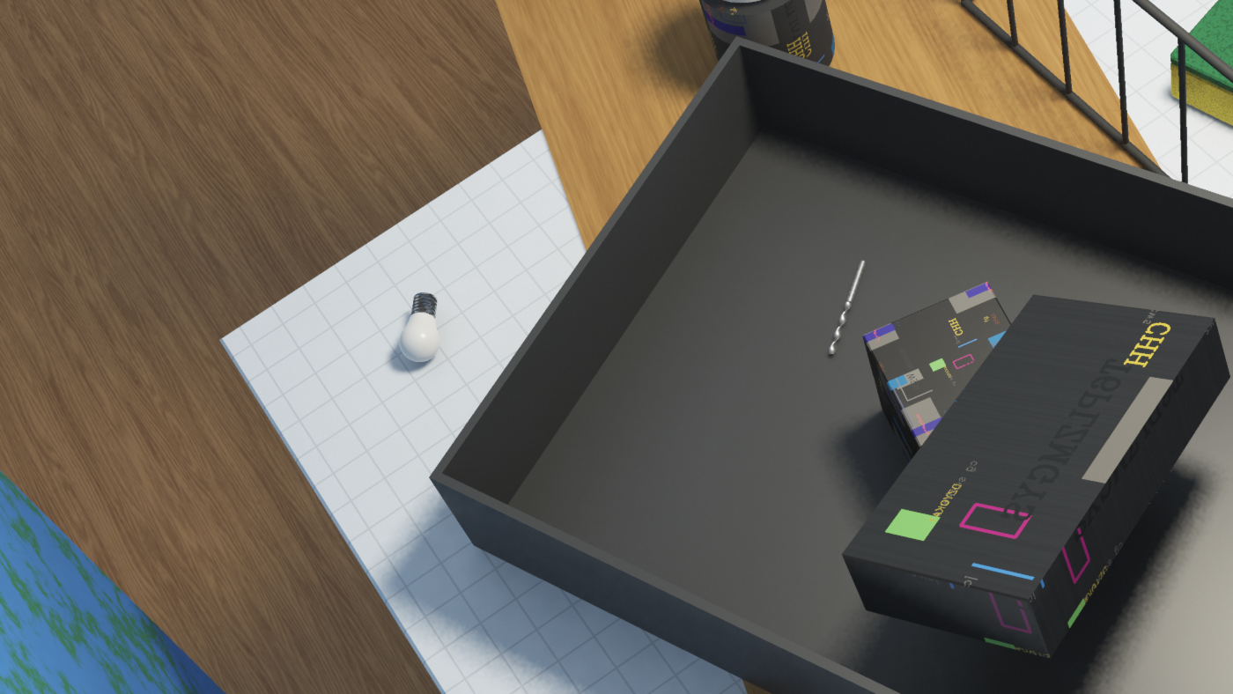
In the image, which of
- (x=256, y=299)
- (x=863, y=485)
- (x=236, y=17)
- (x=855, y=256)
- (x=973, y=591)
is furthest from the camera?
(x=236, y=17)

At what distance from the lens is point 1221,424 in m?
1.009

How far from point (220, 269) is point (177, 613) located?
390 millimetres

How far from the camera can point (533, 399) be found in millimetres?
1066

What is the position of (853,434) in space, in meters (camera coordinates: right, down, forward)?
(0.121, 0.045, 1.055)

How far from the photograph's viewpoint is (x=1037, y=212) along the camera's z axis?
1089mm

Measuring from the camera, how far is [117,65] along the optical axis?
2.325 m

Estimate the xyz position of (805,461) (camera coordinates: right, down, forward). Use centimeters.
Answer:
(9.6, 5.9, 105.4)

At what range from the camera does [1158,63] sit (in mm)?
1138

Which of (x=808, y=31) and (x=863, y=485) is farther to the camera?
(x=808, y=31)

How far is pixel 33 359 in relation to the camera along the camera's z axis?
6.966ft

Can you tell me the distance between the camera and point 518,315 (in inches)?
45.38

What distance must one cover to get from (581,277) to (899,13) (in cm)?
27.7

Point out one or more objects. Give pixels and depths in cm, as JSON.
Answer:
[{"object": "box", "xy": [1038, 472], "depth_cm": 89.4}, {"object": "bulb", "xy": [421, 329], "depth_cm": 113.6}]

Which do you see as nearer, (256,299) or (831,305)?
(831,305)

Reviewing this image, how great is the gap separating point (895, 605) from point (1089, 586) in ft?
0.275

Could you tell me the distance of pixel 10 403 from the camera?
209.9 cm

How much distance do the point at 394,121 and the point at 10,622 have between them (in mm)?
1264
